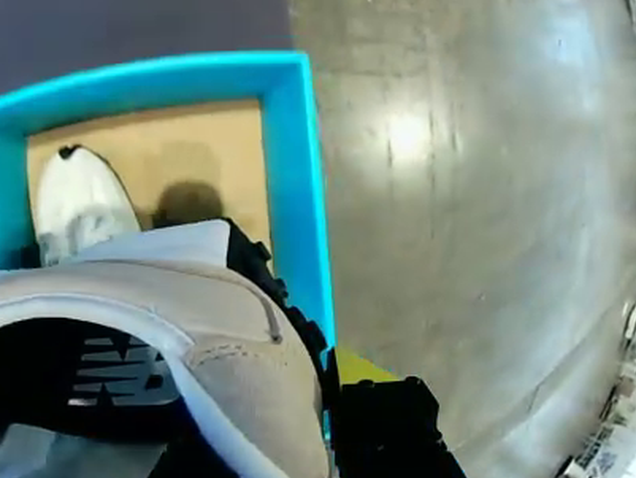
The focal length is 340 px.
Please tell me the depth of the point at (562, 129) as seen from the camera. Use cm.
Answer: 197.3
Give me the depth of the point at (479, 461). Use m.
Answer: 2.534
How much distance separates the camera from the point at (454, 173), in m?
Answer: 1.539
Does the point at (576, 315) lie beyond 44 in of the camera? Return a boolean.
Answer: True
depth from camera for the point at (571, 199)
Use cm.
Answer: 218.8
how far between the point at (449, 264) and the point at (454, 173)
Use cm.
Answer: 46.5
